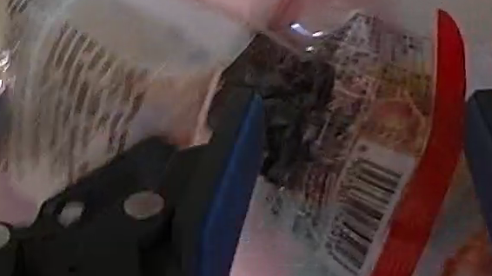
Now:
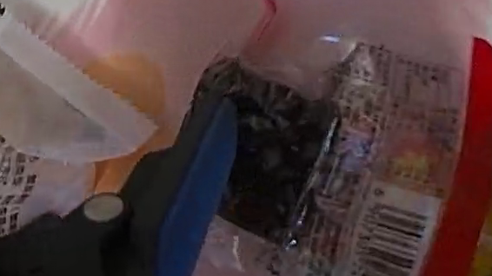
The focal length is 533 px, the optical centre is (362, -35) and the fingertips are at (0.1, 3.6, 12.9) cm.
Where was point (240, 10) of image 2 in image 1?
[219, 4]
